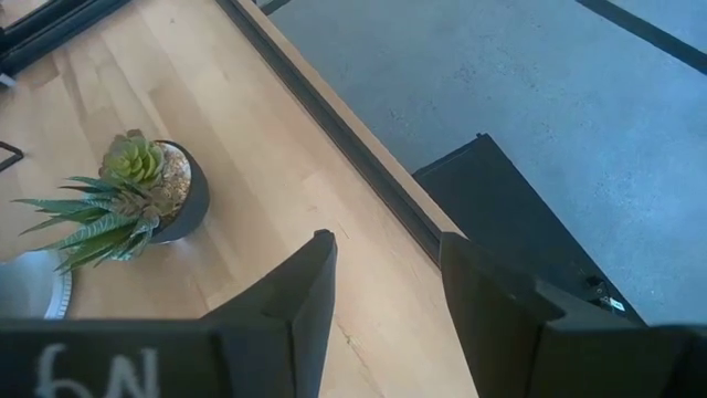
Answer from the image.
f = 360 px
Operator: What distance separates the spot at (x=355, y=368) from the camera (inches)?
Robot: approx. 11.8 inches
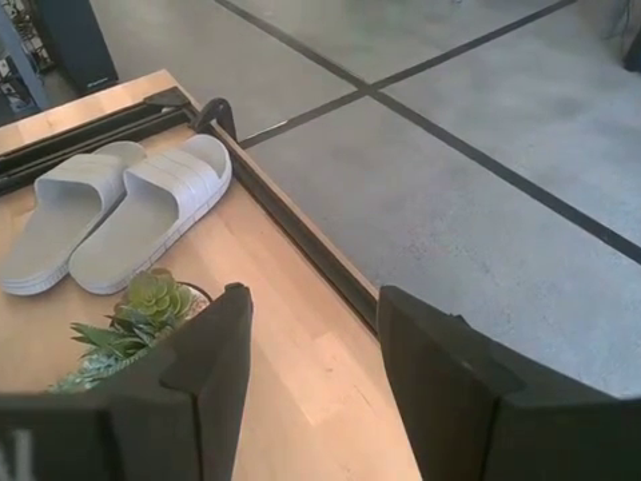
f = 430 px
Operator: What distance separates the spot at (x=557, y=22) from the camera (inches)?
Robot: approx. 113.8 inches
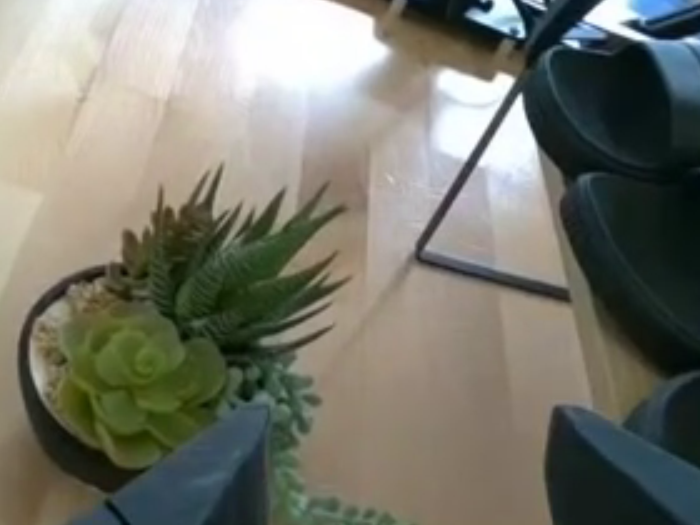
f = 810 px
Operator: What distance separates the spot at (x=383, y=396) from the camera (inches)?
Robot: approx. 17.5 inches
